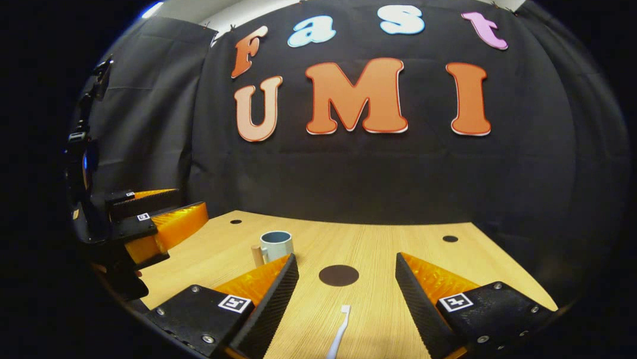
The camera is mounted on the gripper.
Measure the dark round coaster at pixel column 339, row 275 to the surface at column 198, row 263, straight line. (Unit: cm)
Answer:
They're about 34.6 centimeters apart.
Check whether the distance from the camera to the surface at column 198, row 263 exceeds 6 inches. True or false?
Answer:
True.
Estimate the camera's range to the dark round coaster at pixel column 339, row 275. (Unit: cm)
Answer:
Close to 36.2 centimeters.
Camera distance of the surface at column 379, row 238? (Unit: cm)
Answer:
I'd say 53.4 centimeters.
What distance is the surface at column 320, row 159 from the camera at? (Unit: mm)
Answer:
Depth: 671 millimeters.
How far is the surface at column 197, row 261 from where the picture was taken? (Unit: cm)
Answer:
36.8 centimeters, roughly.
